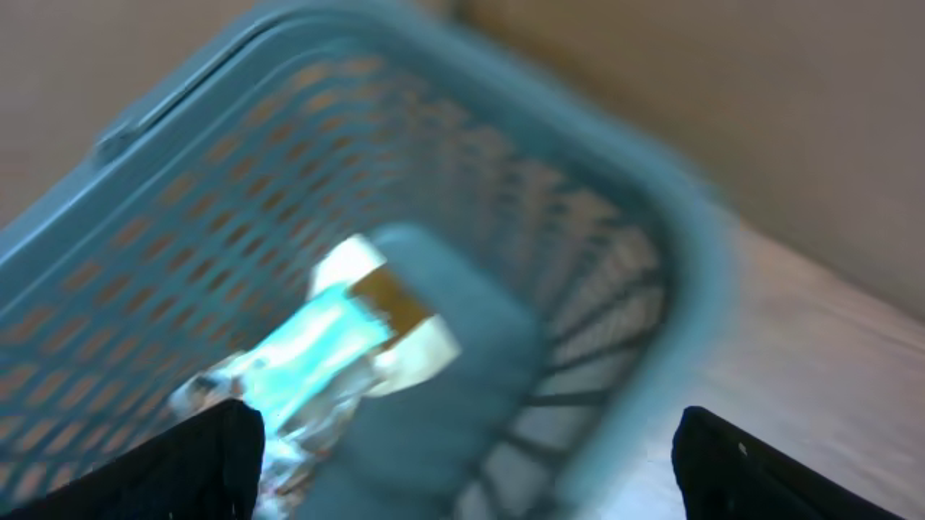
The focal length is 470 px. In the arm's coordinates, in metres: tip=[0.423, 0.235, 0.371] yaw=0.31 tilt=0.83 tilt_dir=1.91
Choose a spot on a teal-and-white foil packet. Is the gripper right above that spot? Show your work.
Teal-and-white foil packet: at (325, 354)
Going straight down, the gripper lands at: (469, 441)
Offset right in the picture ≈ -0.121 m
Offset up in the picture ≈ 0.067 m
Picture right, in the arm's axes = (cos(yaw), sin(yaw)) = (cos(0.31), sin(0.31)) = (0.952, 0.305)
Picture up, in the arm's axes = (-sin(yaw), cos(yaw)) = (-0.305, 0.952)
Move = offset right · picture right + offset up · picture up = -0.121 · (0.952, 0.305) + 0.067 · (-0.305, 0.952) = (-0.136, 0.027) m
Goal = tip + move = (0.423, 0.235) + (-0.136, 0.027) = (0.287, 0.262) m
Distance to move = √((-0.136)² + 0.027²) = 0.139 m
Lined up (within 0.02 m)? 0.139 ≥ 0.02, so no
